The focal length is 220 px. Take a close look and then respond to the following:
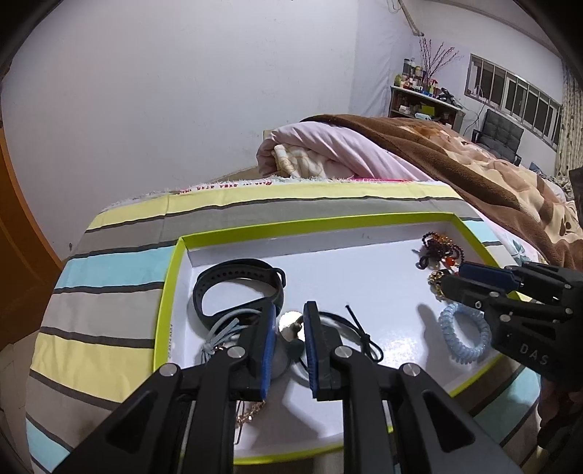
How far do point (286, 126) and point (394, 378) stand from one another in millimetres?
595

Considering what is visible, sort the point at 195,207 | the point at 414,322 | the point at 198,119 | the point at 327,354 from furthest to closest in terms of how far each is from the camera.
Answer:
the point at 198,119 → the point at 195,207 → the point at 414,322 → the point at 327,354

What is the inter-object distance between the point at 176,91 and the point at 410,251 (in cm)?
108.4

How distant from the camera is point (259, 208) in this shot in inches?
9.41

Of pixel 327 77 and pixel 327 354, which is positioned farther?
pixel 327 77

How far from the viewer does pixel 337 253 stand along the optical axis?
0.195 m

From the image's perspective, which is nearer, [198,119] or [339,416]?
[339,416]

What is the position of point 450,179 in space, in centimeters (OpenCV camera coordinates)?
(42.3, -18.5, 45.1)

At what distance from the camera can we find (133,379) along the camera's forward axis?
10.7 cm

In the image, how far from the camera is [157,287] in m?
0.163

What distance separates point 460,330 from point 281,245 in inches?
6.65

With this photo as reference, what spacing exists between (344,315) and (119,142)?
3.562 feet

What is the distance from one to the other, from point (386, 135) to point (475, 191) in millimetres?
287

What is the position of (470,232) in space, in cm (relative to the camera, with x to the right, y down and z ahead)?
(19.2, -2.0, 17.8)

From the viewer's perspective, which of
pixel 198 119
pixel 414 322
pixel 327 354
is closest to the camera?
pixel 327 354

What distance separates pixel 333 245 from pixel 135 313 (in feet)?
0.586

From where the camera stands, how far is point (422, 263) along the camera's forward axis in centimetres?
18.3

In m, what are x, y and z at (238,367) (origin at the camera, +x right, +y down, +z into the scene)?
(-0.017, 0.040, 0.067)

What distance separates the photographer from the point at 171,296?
0.128 meters

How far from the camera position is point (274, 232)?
0.176m

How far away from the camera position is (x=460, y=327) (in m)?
0.137

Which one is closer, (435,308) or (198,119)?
(435,308)

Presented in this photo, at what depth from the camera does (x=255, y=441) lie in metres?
0.089
